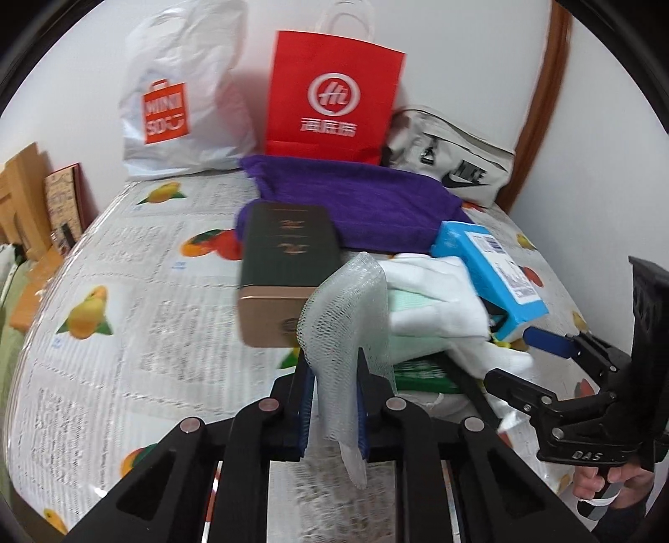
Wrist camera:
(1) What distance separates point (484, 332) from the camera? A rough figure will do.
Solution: around 16 cm
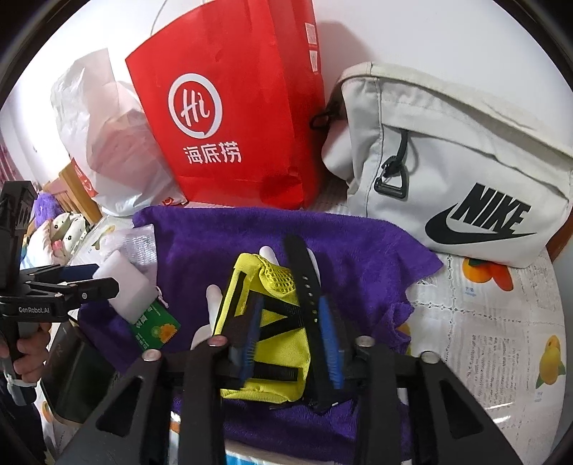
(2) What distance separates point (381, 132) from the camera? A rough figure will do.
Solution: around 18 cm
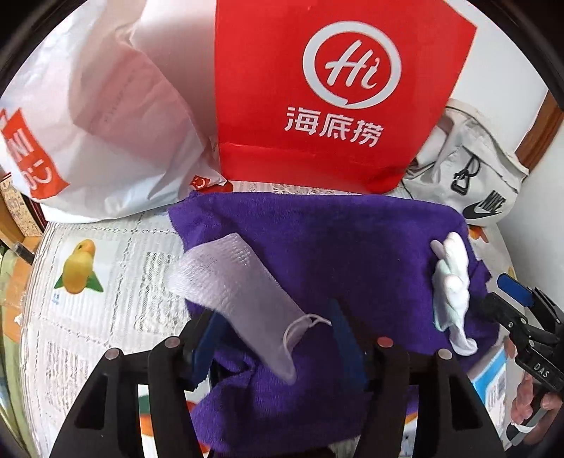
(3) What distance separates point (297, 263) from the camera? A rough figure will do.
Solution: around 20 cm
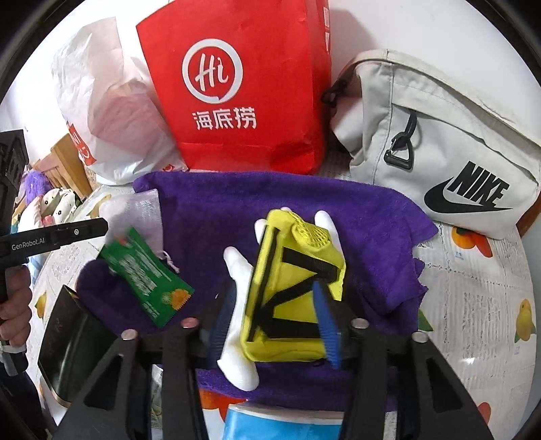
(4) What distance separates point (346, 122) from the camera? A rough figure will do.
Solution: around 21 cm
